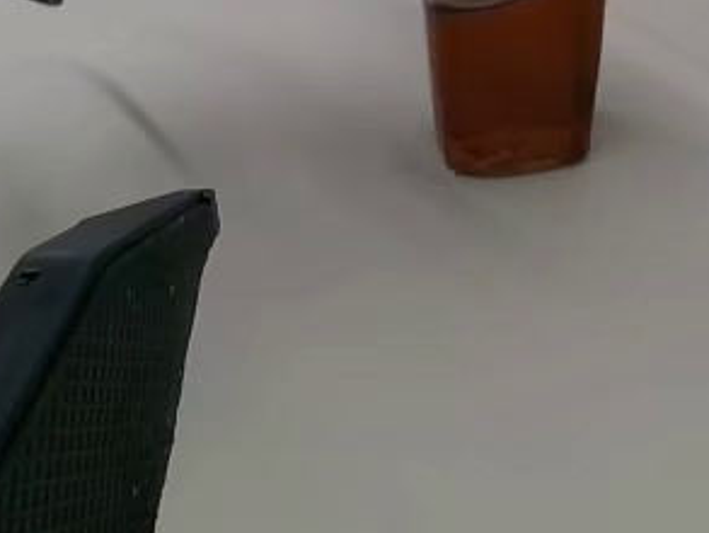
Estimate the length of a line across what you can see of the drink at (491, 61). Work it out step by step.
Real span ≈ 5.5 cm
Edges: (432, 65), (599, 54)
Span in pixels = √((599 − 432)² + (65 − 54)²) = 167 px
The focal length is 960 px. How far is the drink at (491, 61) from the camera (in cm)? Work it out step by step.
Distance from the camera = focal length × real span / span in pixels = 960 × 5.5 / 167 = 31.6 cm
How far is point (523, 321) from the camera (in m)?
0.279
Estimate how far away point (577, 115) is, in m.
0.323
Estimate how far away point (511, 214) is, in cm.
31.5
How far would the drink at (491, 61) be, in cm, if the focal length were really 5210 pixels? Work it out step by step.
Distance from the camera = focal length × real span / span in pixels = 5210 × 5.5 / 167 = 171.6 cm
